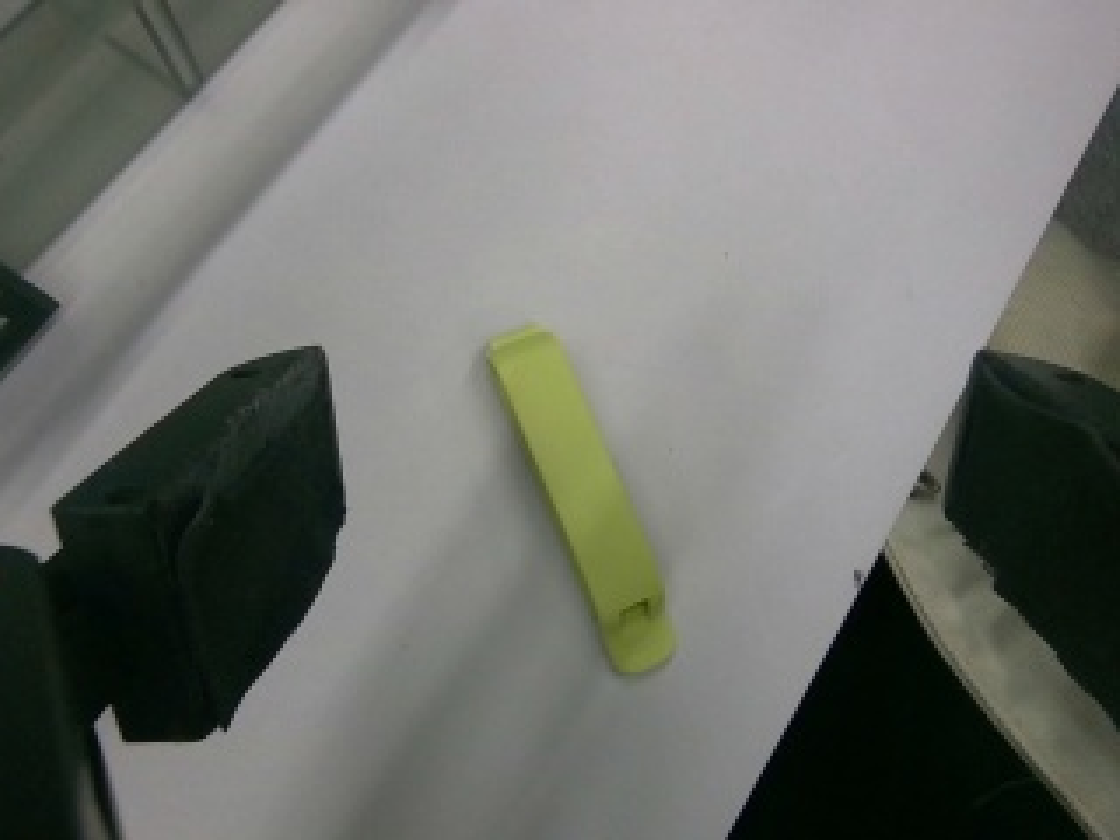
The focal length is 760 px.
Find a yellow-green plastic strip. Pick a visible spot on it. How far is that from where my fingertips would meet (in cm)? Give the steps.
Where the fingertips would meet: at (629, 387), depth ≈ 10.8 cm
Yellow-green plastic strip: at (582, 502), depth ≈ 13.8 cm
Forward = object depth - fingertip depth = 13.8 - 10.8 = 3.0 cm
Right of the fingertips ≈ -0.7 cm
Down from the fingertips ≈ 1.9 cm
Straight-line distance = √(forward² + right² + down²) = √(3.0² + (-0.7)² + 1.9²) = 3.6 cm
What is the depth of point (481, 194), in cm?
15.6
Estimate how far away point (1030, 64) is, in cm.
19.1
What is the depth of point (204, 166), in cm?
14.5
